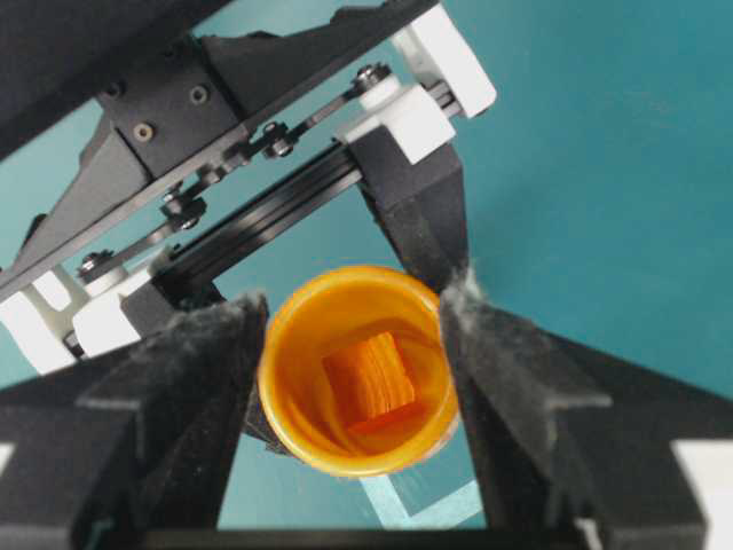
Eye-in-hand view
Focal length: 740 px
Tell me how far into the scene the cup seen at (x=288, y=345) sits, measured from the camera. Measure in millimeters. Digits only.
173

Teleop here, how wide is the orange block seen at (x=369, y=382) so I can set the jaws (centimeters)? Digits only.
1.8

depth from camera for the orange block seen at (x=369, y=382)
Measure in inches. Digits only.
7.2

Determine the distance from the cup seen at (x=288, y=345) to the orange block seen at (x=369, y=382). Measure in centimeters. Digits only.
2.4

